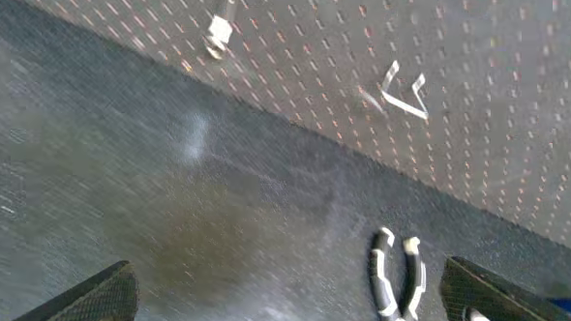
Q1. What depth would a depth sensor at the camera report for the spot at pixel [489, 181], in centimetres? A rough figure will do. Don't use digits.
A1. thirty-six centimetres

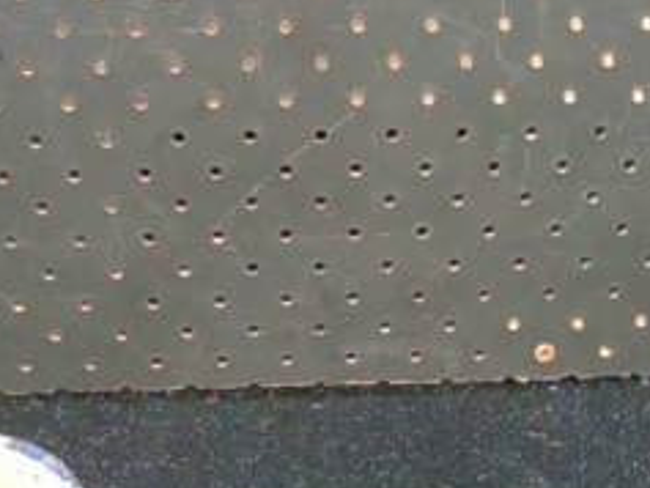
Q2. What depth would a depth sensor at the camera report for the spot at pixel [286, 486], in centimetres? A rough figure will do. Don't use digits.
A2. thirty-two centimetres

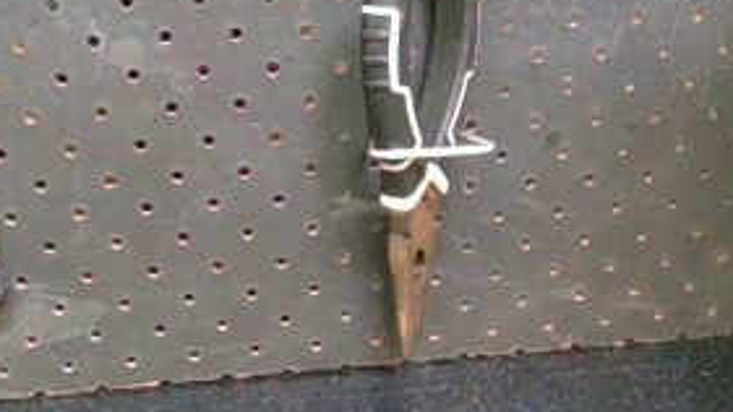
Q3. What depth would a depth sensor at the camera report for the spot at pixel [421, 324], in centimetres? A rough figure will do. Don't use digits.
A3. thirty-seven centimetres

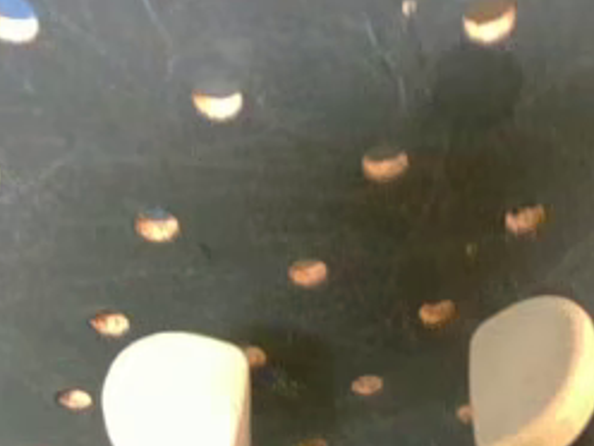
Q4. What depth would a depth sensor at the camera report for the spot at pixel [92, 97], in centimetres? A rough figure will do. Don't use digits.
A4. eight centimetres

